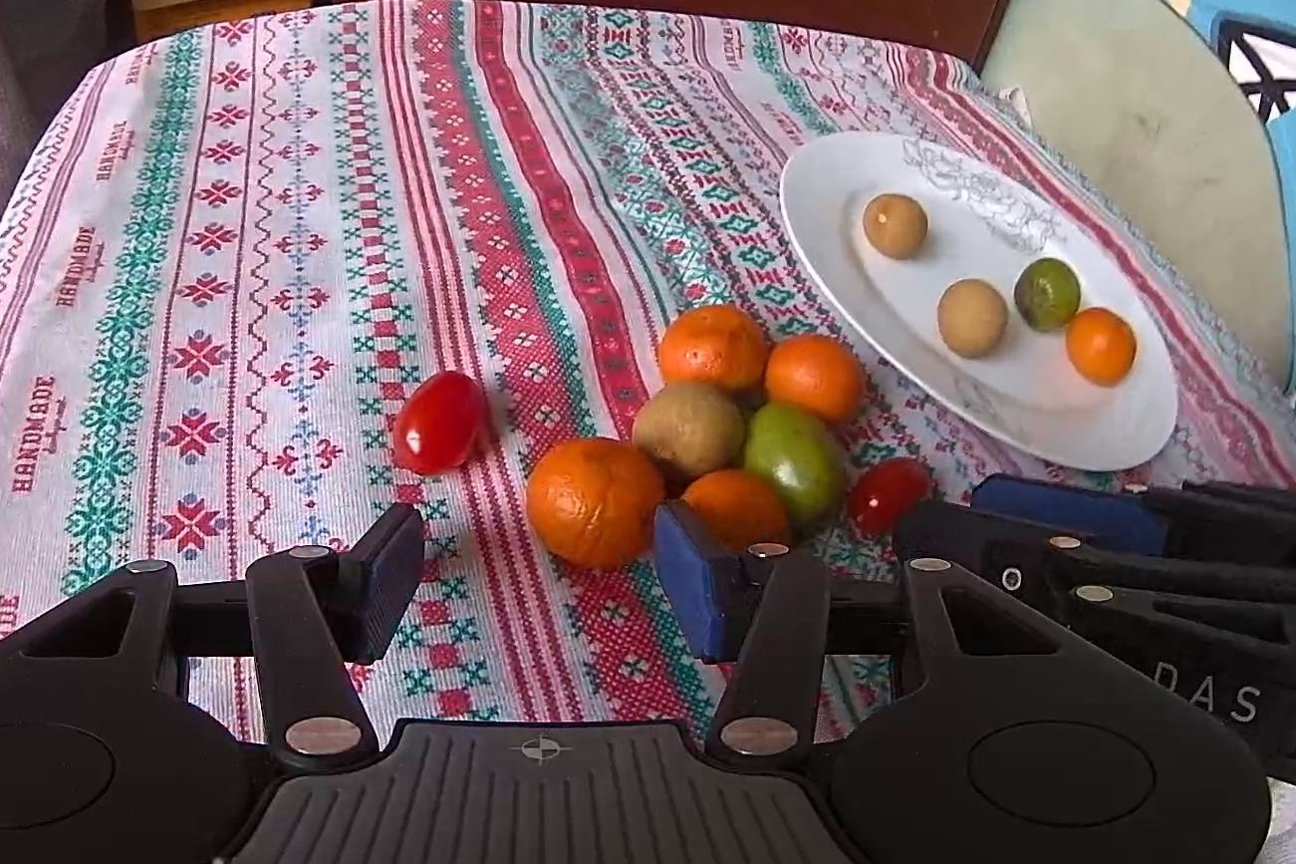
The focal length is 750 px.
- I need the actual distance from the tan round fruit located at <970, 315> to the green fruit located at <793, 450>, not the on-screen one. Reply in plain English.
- The straight-line distance between the tan round fruit located at <970, 315> and the green fruit located at <793, 450> is 10.8 cm.
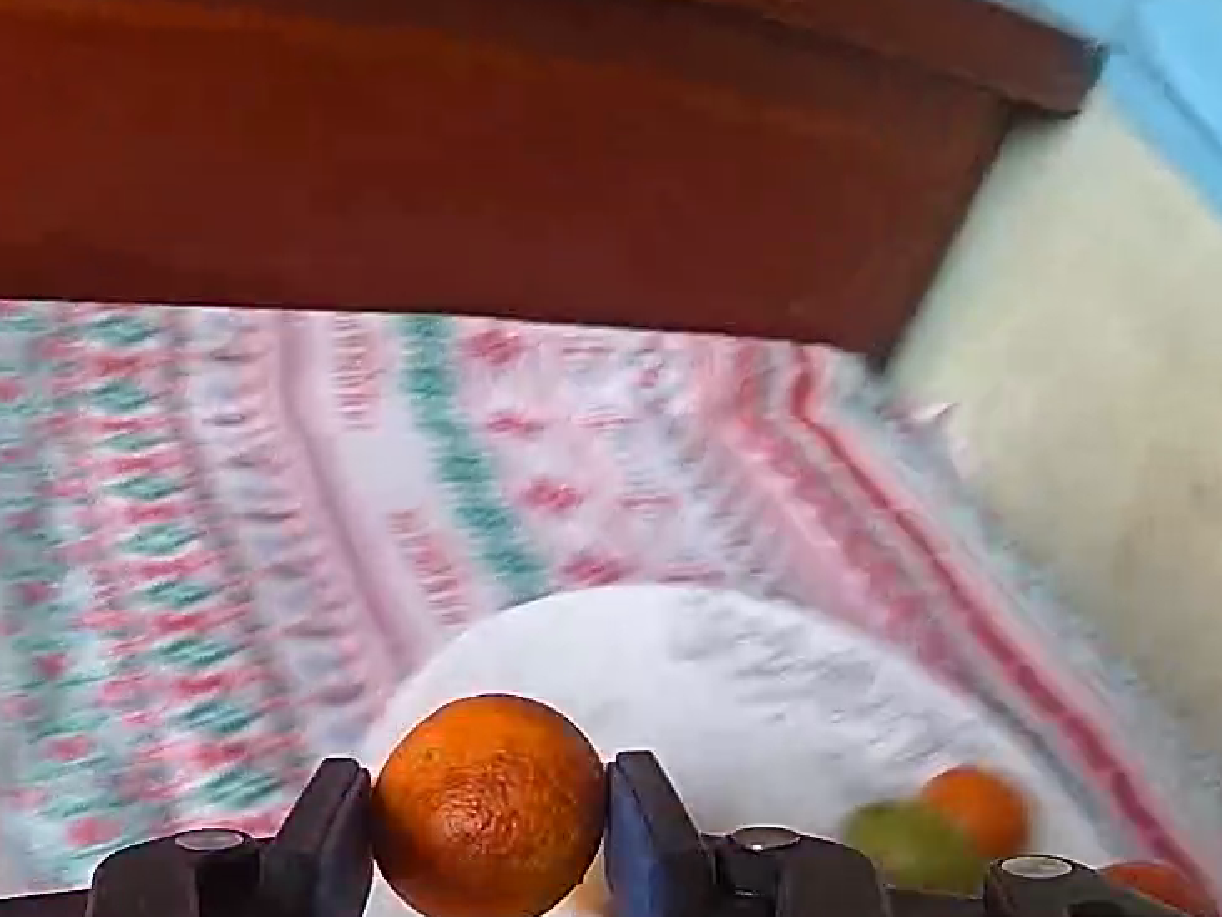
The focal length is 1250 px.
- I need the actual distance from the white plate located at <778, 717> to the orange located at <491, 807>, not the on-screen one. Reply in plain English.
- The straight-line distance between the white plate located at <778, 717> and the orange located at <491, 807> is 19.0 cm.
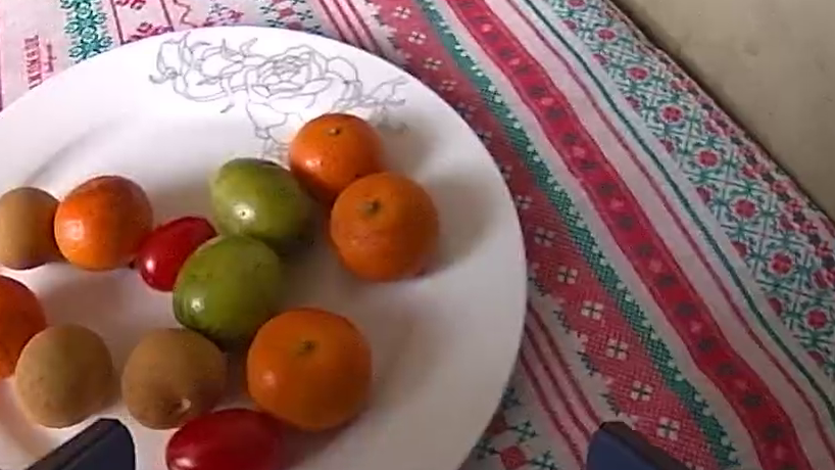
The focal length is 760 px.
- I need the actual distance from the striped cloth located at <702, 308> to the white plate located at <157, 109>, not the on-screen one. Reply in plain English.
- The straight-line distance between the striped cloth located at <702, 308> and the white plate located at <157, 109> is 20.2 cm.
